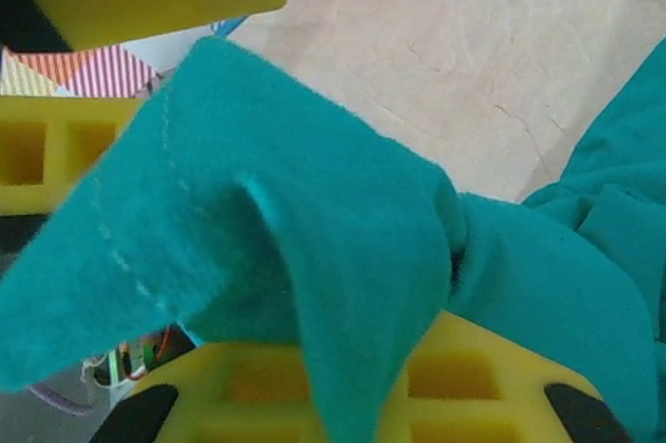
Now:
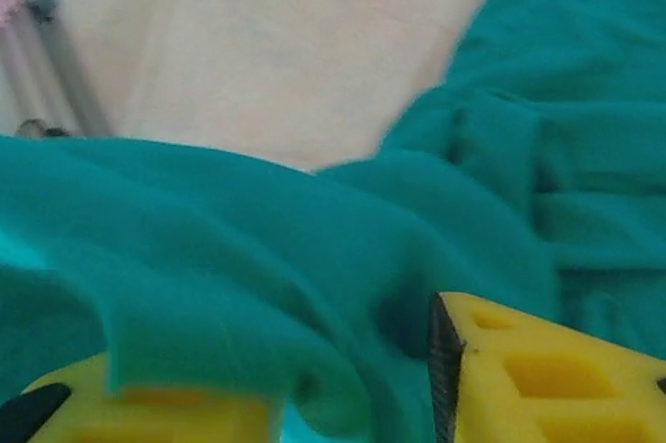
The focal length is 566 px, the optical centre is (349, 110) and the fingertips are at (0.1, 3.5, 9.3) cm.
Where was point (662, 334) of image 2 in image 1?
out of view
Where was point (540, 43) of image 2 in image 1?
out of view
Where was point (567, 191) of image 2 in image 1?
out of view
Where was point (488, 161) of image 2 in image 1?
[613, 260]
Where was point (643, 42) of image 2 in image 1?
out of view
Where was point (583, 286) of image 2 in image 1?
out of view
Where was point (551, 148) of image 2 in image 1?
out of view
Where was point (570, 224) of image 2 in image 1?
out of view
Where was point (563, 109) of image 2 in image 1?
out of view
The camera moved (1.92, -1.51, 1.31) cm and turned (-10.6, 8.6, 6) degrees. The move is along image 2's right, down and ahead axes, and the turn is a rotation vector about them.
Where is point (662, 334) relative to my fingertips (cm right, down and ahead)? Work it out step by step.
Match in image 1: out of view, so can't triangulate
Depth by eye ≈ 22.8 cm
Right of the camera ≈ 12.8 cm
Down from the camera ≈ 9.1 cm
Offset = (right, down, depth) - fingertips = (12.8, 9.1, 22.8) - (0.1, 3.5, 9.3) = (12.7, 5.6, 13.5) cm
If I closed now, would that point be between the fingertips? no
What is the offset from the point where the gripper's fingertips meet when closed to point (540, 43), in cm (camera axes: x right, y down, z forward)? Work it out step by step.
Match in image 1: out of view, so can't triangulate
Depth by eye ≈ 31.4 cm
Right of the camera = (x - centre x) · depth / focal length = (540 - 349) · 31.4 / 566 = 10.6 cm
Down from the camera = (y - centre y) · depth / focal length = (43 - 110) · 31.4 / 566 = -3.7 cm
Offset = (right, down, depth) - fingertips = (10.6, -3.7, 31.4) - (0.1, 3.5, 9.3) = (10.5, -7.2, 22.1) cm
If I closed now, would that point be between the fingertips? no
